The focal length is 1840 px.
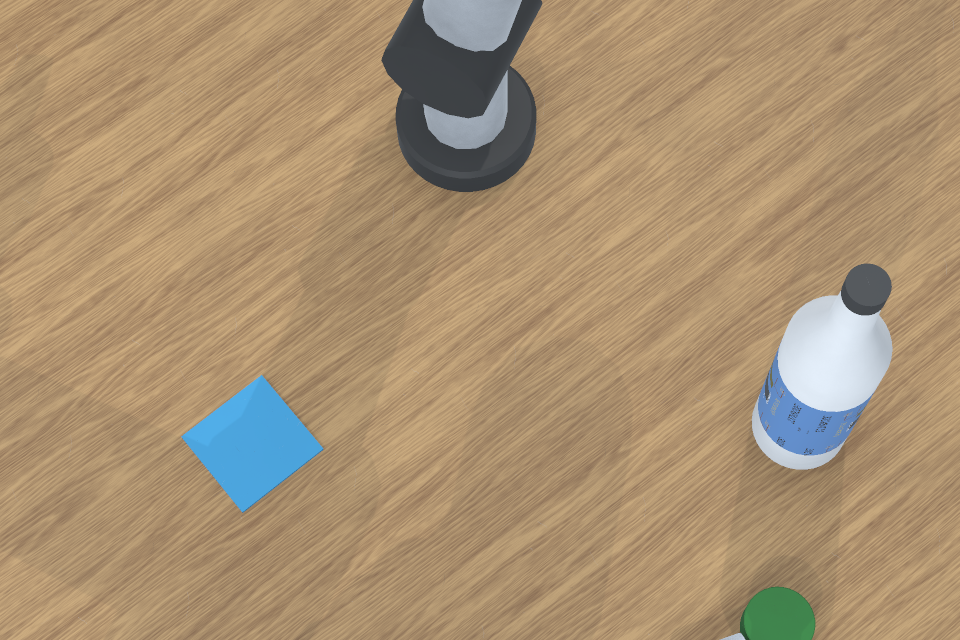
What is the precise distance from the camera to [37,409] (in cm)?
148.6

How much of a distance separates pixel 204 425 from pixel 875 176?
0.597 meters

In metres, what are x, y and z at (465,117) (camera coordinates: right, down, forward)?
(-0.011, -0.157, 1.425)

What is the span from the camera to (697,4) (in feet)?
5.282

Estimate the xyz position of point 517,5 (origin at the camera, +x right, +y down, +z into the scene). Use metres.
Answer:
(0.027, -0.226, 1.319)

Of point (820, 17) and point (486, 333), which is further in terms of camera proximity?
point (820, 17)

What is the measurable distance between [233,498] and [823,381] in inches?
18.86

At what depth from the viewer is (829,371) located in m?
1.271

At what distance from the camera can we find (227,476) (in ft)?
4.793

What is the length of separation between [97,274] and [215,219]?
108mm

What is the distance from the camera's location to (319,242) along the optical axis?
5.034ft

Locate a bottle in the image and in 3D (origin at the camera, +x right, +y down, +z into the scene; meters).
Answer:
[825,372], at (0.240, 0.036, 1.273)

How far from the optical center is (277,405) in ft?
4.860

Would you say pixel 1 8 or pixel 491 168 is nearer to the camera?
pixel 491 168

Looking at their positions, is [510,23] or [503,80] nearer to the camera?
[510,23]

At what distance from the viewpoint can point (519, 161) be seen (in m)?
1.537

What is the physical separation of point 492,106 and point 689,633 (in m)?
0.443

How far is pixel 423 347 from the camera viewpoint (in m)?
1.500
